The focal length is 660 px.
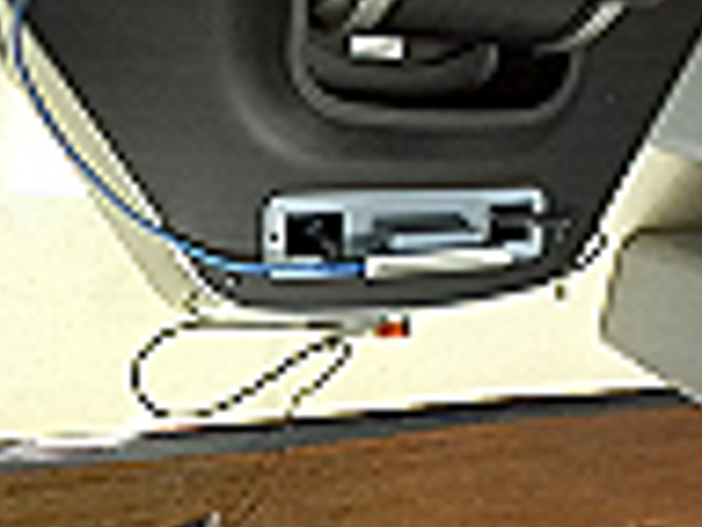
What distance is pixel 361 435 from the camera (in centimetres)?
94.3

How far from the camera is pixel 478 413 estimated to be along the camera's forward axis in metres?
1.031

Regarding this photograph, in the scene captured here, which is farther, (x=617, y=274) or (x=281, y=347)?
(x=617, y=274)

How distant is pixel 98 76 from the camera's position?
1.185 ft

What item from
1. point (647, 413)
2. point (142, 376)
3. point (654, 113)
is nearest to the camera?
point (654, 113)

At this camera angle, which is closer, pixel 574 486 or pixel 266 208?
pixel 266 208

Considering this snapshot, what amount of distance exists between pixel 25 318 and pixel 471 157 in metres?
0.519

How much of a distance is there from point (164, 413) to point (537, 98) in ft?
1.855

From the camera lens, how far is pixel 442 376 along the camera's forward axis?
38.65 inches

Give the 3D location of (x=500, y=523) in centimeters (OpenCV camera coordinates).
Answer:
(24.7, 43.2, 111.6)

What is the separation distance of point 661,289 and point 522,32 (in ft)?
2.286

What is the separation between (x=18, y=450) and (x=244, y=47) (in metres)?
0.583

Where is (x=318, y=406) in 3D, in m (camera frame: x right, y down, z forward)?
(-0.046, 0.195, 0.906)

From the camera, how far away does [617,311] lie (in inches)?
41.73

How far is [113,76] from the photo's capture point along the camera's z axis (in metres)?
0.364

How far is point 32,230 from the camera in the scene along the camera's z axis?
2.256ft

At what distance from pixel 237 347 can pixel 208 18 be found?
0.512 meters

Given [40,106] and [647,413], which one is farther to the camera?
[647,413]

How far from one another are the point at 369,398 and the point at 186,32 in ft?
2.164

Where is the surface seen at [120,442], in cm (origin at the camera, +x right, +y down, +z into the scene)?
(-27.8, 21.6, 78.4)

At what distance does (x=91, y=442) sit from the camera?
775 millimetres

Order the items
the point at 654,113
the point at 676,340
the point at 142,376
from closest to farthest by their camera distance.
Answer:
the point at 654,113, the point at 142,376, the point at 676,340

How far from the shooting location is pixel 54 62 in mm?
352
